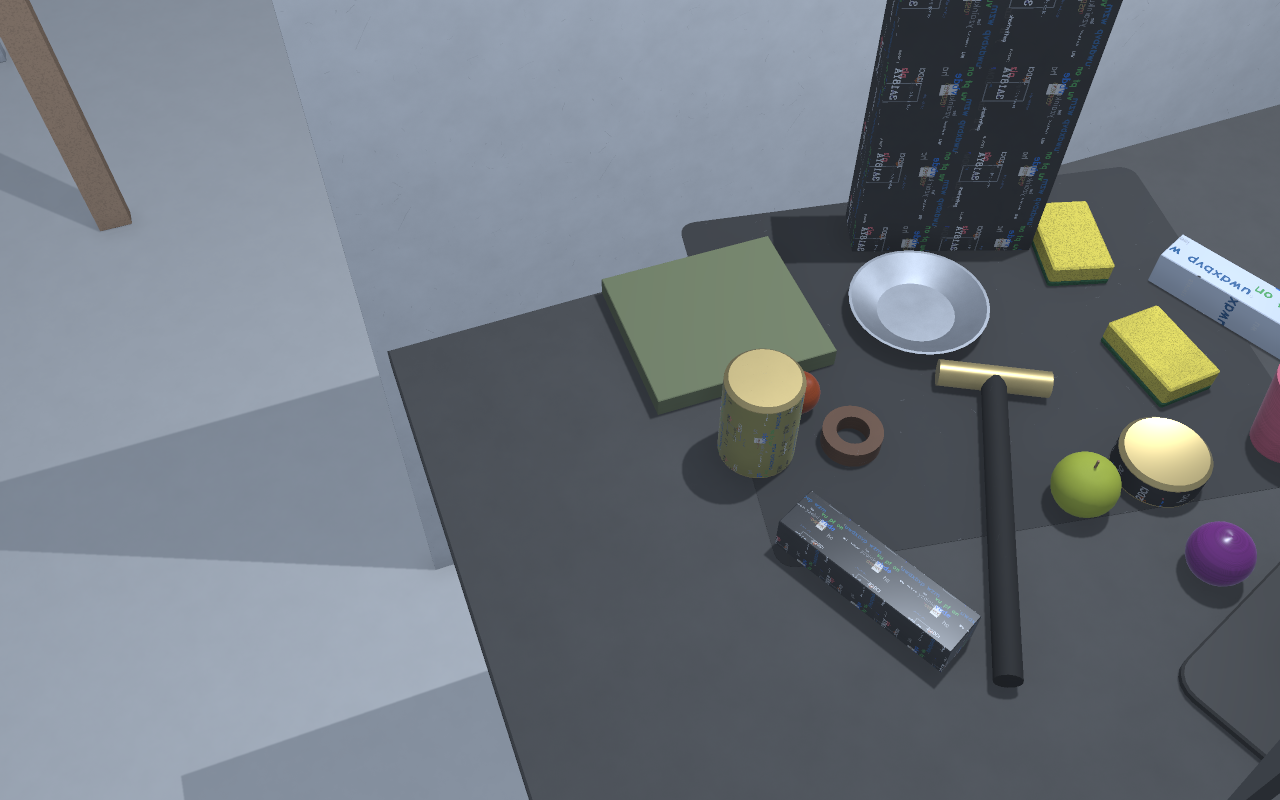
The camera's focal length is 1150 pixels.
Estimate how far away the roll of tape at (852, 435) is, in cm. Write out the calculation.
True size ~ 5.6 cm
Opposite edges: (822, 429), (881, 442)
Apparent size = sqrt((881 - 822)**2 + (442 - 429)**2) = 60 px
Distance = focal length * true size / apparent size = 1150 * 5.6 / 60 = 107.3 cm
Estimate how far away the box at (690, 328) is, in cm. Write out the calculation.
True size ~ 19.4 cm
Opposite edges: (627, 347), (803, 297)
Apparent size = sqrt((803 - 627)**2 + (347 - 297)**2) = 183 px
Distance = focal length * true size / apparent size = 1150 * 19.4 / 183 = 121.9 cm
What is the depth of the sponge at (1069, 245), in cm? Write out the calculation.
True size ~ 7.6 cm
Opposite edges: (1037, 258), (1100, 234)
Apparent size = sqrt((1100 - 1037)**2 + (258 - 234)**2) = 67 px
Distance = focal length * true size / apparent size = 1150 * 7.6 / 67 = 130.4 cm
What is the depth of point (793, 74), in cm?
148.0
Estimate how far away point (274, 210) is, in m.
2.641
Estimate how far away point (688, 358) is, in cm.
115.4
